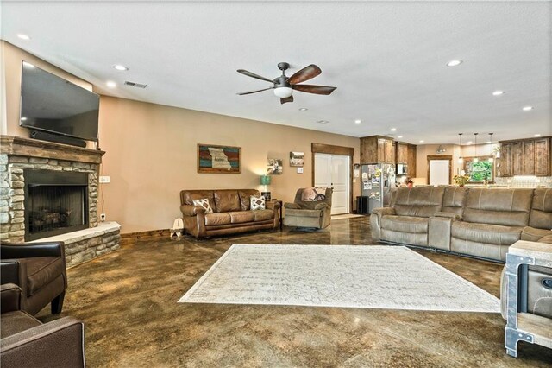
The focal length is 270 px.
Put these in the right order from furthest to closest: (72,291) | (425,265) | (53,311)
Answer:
(425,265), (72,291), (53,311)

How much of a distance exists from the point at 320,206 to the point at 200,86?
351cm

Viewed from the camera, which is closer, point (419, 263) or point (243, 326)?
point (243, 326)

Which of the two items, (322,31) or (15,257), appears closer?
(15,257)

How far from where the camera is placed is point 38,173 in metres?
3.45

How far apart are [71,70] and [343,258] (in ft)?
15.6

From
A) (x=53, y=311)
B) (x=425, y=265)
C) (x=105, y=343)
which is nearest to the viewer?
(x=105, y=343)

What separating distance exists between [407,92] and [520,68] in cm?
144

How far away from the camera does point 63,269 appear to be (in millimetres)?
2350

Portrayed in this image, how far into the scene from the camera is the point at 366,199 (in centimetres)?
926

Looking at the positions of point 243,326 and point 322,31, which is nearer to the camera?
point 243,326

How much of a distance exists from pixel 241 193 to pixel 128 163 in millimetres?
2436

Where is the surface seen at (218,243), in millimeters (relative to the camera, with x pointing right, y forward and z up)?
(-1057, 4984, -1089)

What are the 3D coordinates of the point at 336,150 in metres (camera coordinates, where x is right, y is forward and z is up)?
(1.97, 8.76, 1.08)

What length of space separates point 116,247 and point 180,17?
3.68 meters

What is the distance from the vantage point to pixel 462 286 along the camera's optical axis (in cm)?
288

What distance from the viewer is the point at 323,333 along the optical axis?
6.63ft

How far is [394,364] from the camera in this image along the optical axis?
5.44 ft

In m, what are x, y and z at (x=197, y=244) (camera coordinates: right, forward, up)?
(-1.42, 4.91, -1.09)

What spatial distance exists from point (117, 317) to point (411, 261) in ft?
11.7

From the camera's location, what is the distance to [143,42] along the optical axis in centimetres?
301

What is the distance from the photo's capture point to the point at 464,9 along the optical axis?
2381 mm

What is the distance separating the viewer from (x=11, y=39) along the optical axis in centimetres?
306
